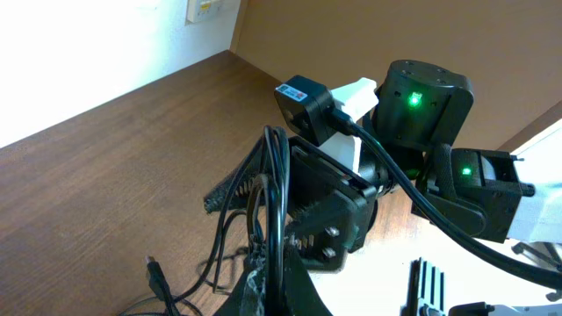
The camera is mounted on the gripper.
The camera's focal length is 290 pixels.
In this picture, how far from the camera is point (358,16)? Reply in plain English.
Estimated at 73.5 cm.
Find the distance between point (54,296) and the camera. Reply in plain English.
Looks like 36.3 cm.
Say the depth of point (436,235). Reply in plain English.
It's roughly 68.6 cm from the lens.
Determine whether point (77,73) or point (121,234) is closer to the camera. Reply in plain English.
Closer: point (121,234)
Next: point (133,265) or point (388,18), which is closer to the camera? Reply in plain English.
Point (133,265).
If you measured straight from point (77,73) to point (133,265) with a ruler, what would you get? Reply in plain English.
Around 36.3 cm.
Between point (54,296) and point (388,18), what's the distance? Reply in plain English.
Around 84.3 cm.
